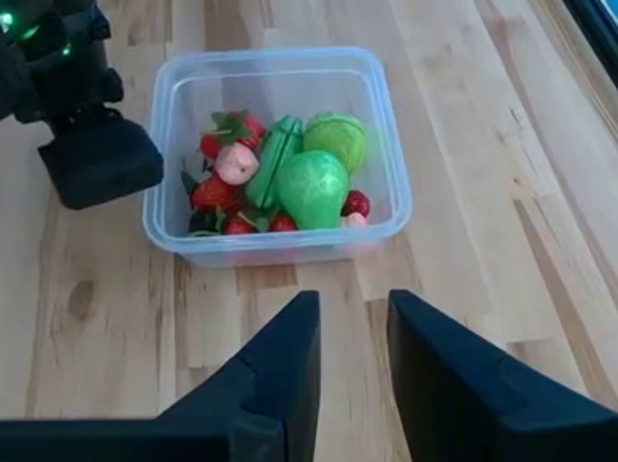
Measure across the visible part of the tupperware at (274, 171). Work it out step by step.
True span ~ 16.9 cm
Endpoints: (269, 48), (279, 262)
Span in the image = sqrt((279 - 269)**2 + (262 - 48)**2) = 214 px
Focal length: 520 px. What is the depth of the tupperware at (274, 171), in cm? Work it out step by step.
Depth = focal length * true span / span in the image = 520 * 16.9 / 214 = 41.1 cm
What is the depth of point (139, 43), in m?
0.50
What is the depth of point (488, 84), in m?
0.47
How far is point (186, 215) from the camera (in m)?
0.38
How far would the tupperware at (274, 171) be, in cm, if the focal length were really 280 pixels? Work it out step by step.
Depth = focal length * true span / span in the image = 280 * 16.9 / 214 = 22.1 cm
